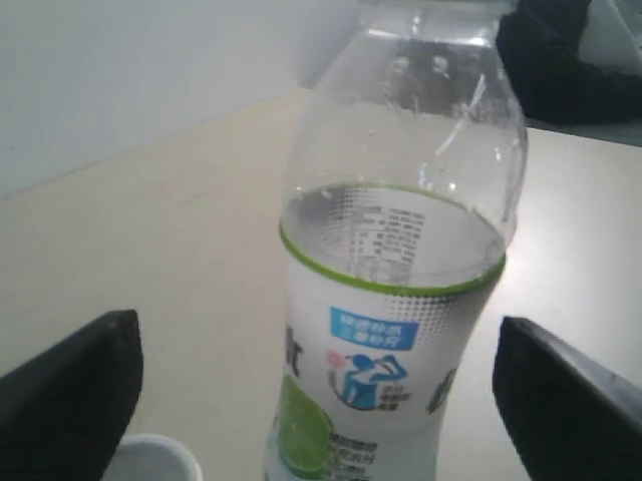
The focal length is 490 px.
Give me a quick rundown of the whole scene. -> A clear plastic bottle with a white, green and blue label stands on a light tabletop, with a dark gripper finger on either side of it. Part of a round white object shows at the bottom left. Something dark is in the background at the top right.
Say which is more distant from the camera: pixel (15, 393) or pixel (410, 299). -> pixel (410, 299)
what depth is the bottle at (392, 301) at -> ~0.123 metres
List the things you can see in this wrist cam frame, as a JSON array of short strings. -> ["clear plastic bottle with a printed label", "round white object", "two black gripper fingers", "light tabletop", "dark object in the background"]
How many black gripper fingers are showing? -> There are two black gripper fingers showing.
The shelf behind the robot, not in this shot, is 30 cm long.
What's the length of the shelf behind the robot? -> 30 cm
